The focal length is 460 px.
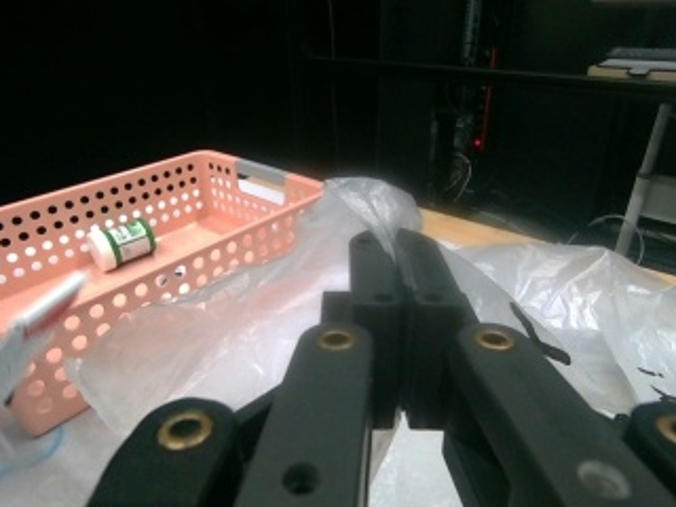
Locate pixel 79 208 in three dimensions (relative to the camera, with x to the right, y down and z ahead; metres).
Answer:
(-0.254, -0.045, 0.458)

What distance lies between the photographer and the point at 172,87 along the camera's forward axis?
125.2 cm

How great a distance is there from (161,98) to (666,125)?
147.5 centimetres

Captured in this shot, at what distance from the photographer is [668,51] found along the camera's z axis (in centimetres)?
113.5

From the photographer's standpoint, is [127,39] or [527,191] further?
[527,191]

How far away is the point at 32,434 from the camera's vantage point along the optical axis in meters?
0.29

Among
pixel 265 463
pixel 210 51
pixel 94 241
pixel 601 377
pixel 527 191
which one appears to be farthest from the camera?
pixel 527 191

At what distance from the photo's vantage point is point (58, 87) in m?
1.02

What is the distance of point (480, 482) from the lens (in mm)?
69

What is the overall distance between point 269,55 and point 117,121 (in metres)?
0.52

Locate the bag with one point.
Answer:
(243, 326)

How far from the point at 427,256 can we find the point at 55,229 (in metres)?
0.46

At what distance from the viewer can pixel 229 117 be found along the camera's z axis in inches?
56.30

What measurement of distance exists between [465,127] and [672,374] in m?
1.86

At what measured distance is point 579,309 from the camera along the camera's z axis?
34.0 centimetres

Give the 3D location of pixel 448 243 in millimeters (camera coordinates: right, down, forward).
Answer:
(122, -11, 500)

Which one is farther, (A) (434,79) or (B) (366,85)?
(B) (366,85)

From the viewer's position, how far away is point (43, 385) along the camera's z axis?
0.928 ft
